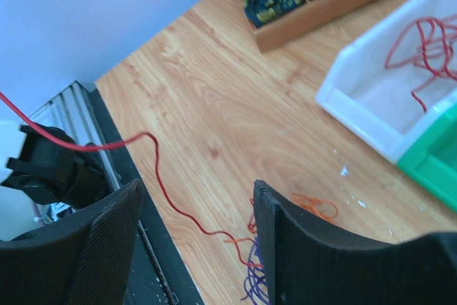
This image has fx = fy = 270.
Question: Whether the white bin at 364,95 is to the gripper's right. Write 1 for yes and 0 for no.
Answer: 1

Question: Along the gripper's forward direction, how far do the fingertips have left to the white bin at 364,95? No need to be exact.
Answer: 20cm

